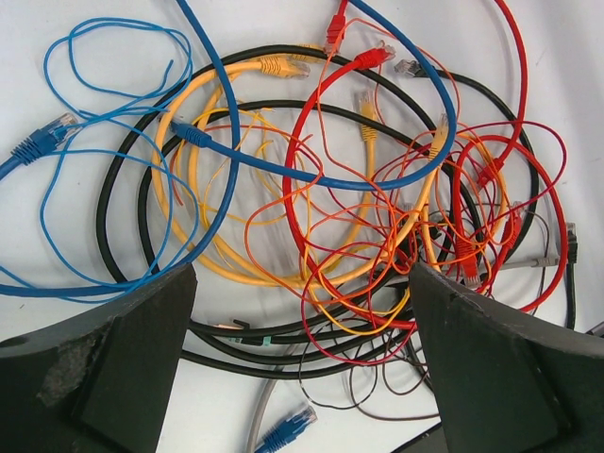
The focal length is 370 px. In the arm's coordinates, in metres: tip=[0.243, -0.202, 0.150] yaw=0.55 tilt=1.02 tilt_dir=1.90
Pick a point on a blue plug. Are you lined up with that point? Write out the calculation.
Blue plug: pixel (283, 432)
Going straight down, the gripper lands at: (245, 271)
Gap right in the picture ≈ 0.031 m
Gap up in the picture ≈ -0.121 m
Picture right, in the arm's axes = (cos(yaw), sin(yaw)) = (cos(0.55), sin(0.55)) = (0.853, 0.523)
Picture up, in the arm's axes = (-sin(yaw), cos(yaw)) = (-0.523, 0.853)
Move = gap right × picture right + gap up × picture up = 0.031 × (0.853, 0.523) + (-0.121) × (-0.523, 0.853) = (0.090, -0.087) m
Target = tip + move = (0.243, -0.202) + (0.090, -0.087) = (0.333, -0.289) m
Length of the move = √(0.090² + (-0.087)²) = 0.125 m
Lined up (within 0.02 m)? 0.125 ≥ 0.02, so no
